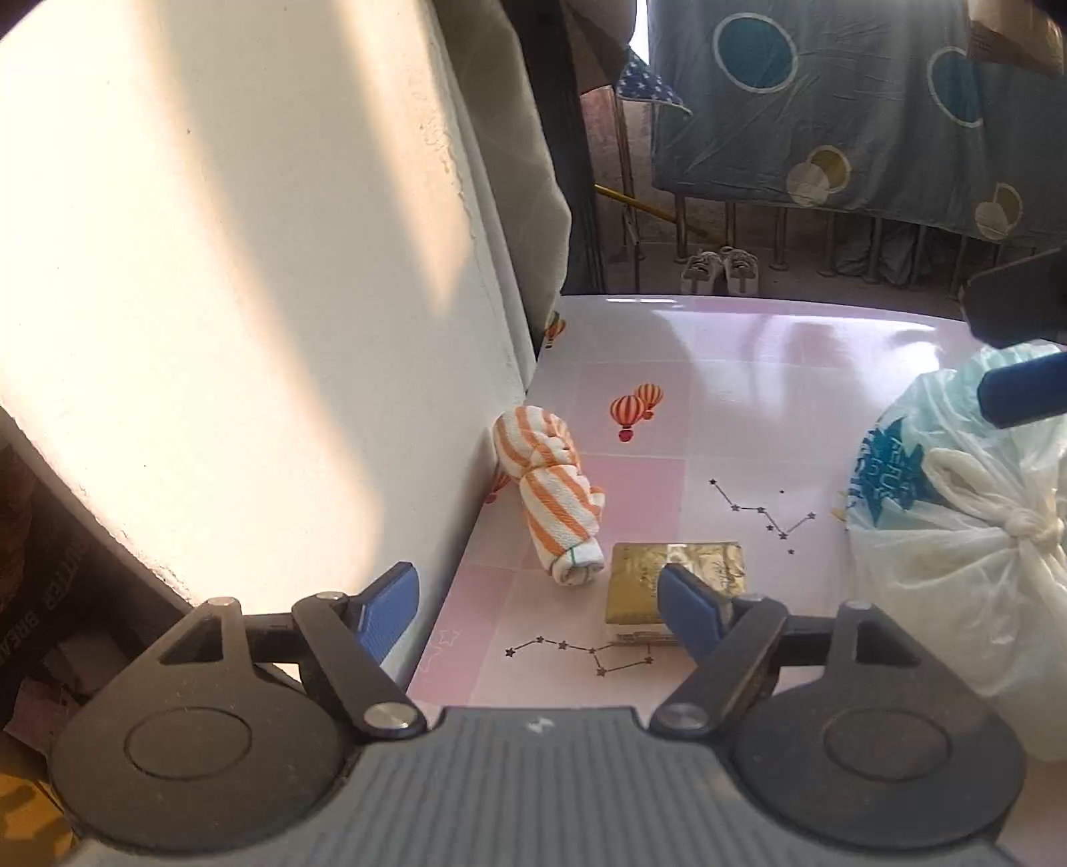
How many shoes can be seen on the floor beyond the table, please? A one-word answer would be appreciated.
Two
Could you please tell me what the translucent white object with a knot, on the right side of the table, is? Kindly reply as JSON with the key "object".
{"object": "tied plastic bag"}
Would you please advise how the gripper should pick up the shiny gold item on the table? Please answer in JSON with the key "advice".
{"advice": "Grip it gently by two opposite sides and lift it straight up, without squeezing hard enough to crush it."}
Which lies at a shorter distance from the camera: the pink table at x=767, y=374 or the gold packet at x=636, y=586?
It looks like the gold packet is nearer.
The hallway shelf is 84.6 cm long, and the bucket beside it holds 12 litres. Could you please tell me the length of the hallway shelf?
84.6 cm
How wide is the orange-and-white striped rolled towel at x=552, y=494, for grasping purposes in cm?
About 4.2 cm across.
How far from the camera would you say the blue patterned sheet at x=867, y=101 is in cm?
Close to 78.2 cm.
